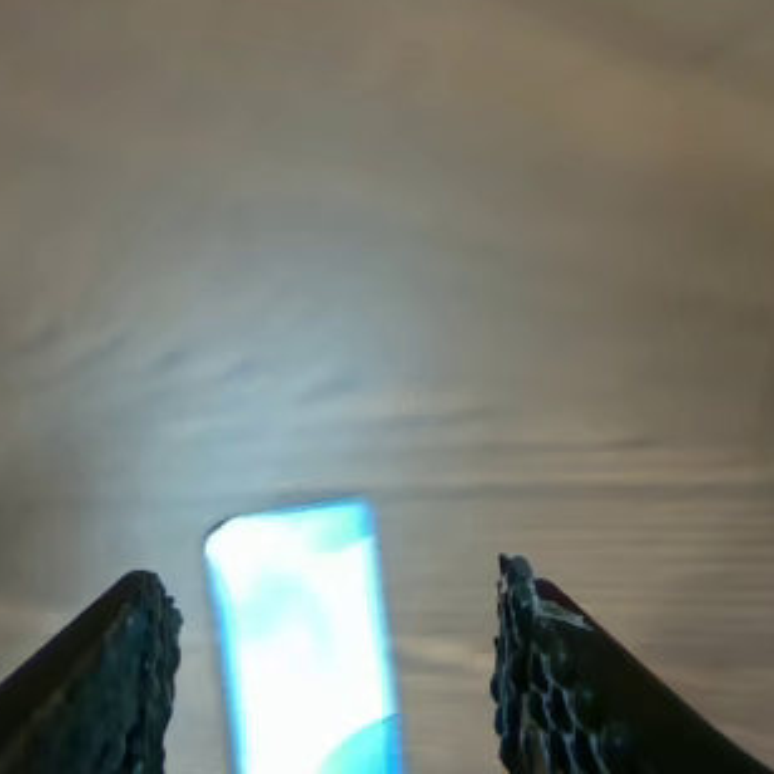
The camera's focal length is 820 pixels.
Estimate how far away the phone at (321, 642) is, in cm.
38.5
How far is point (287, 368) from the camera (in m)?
0.403
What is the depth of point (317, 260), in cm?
41.8
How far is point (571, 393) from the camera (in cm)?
45.3
